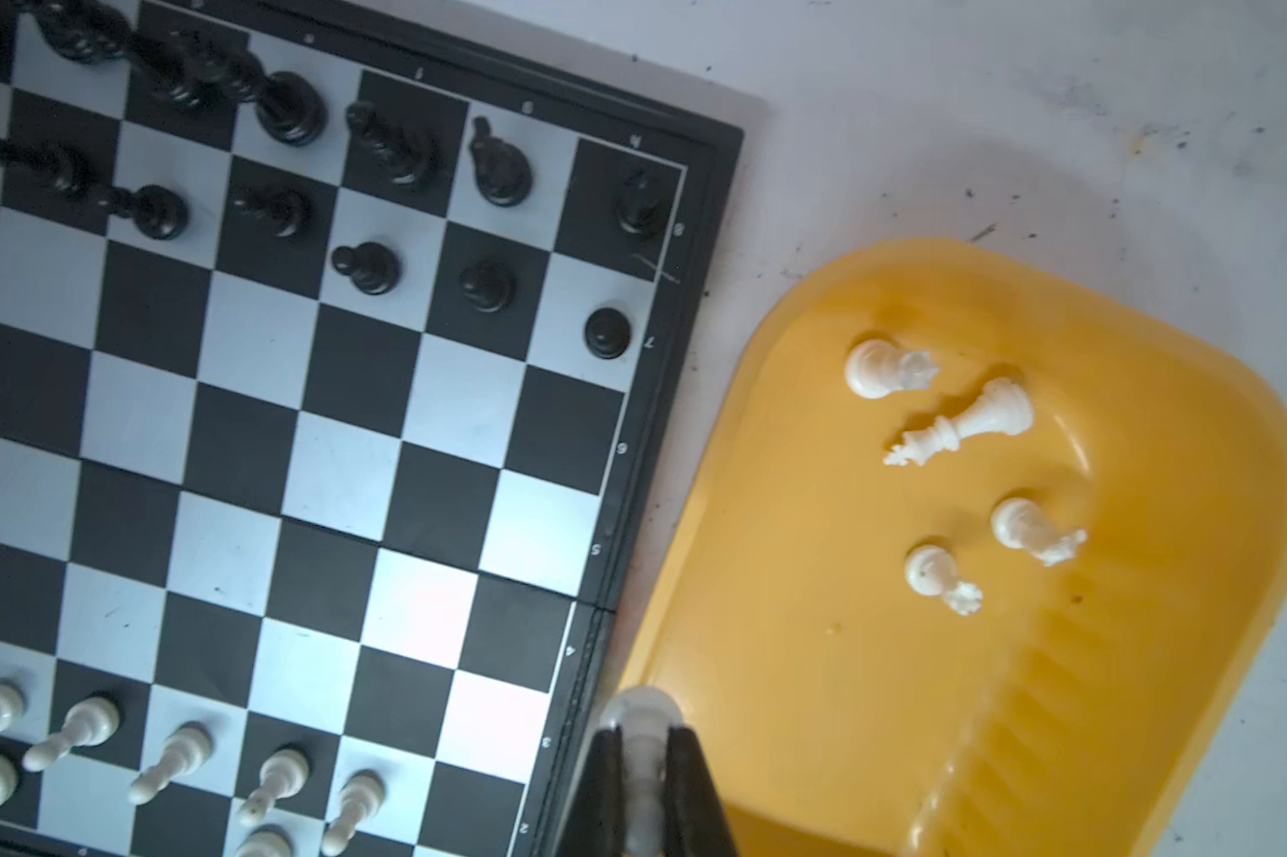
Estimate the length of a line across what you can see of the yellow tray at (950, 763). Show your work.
True size ≈ 16.4 cm
Edge pixels: (686, 505), (1221, 717)
Size in the image = sqrt((1221 - 686)^2 + (717 - 505)^2) = 575 px
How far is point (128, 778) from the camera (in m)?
0.214
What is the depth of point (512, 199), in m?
0.181
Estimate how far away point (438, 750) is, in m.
0.212
